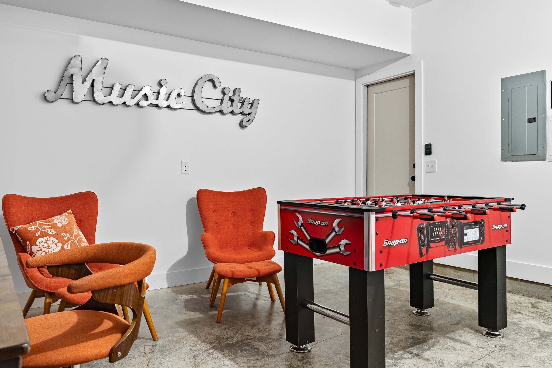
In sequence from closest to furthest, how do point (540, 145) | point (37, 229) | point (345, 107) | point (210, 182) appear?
point (37, 229), point (540, 145), point (210, 182), point (345, 107)

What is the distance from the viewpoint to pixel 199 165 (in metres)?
3.86

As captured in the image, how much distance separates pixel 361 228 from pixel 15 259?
2.75 m

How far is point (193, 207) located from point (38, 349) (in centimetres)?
261

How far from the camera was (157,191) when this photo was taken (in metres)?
3.64

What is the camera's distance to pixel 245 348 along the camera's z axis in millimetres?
2299

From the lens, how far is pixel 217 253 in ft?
10.1

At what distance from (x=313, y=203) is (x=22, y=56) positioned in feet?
8.67

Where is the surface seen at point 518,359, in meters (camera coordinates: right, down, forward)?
(1.32, 0.96, 2.12)

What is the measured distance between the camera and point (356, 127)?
5.00m

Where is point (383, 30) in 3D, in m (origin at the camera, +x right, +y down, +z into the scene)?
(1.13, -1.61, 4.06)

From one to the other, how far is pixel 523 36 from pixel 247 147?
271 centimetres

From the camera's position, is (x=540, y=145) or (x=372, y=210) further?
(x=540, y=145)

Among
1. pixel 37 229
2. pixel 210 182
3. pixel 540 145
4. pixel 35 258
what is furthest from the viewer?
pixel 210 182

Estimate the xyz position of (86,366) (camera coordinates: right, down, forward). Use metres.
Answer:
(-1.03, 0.99, 2.10)

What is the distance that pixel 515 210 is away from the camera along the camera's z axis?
2.14m

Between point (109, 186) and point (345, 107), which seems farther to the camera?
point (345, 107)

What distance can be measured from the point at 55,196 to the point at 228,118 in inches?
68.9

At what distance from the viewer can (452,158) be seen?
3.91 m

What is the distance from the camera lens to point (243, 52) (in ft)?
13.5

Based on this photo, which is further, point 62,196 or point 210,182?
point 210,182

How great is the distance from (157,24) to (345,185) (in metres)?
2.83

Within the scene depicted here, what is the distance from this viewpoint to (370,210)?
1.76m
